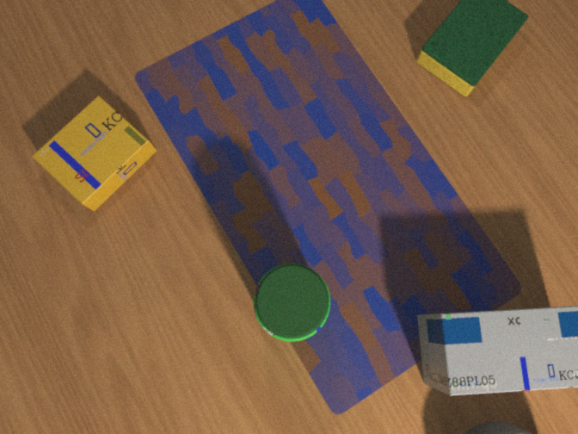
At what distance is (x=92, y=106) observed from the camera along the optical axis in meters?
0.465

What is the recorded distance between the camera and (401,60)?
1.667 feet

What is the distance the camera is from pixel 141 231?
0.468m

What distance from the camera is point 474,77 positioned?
473 mm

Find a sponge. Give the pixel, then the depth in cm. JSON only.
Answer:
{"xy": [470, 41], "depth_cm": 48.2}

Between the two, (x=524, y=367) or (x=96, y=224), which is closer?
(x=524, y=367)

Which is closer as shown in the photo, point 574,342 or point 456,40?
point 574,342

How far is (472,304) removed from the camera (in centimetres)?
45.2

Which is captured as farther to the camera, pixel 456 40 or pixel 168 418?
pixel 456 40

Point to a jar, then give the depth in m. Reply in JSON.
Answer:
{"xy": [292, 302], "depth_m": 0.355}

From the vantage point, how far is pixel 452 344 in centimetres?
37.2

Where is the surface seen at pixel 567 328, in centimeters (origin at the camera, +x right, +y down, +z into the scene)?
(22.4, 9.0, 37.4)

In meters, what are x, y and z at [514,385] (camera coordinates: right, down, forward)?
(0.176, 0.131, 0.365)

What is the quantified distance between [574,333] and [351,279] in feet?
0.627

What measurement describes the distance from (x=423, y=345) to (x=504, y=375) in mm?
79

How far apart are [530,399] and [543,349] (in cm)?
9.2

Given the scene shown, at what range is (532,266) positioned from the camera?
46.0 cm

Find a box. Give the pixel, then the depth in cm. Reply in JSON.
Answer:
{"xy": [95, 153], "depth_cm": 45.4}

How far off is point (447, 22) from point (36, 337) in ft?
1.660

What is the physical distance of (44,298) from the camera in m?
0.454
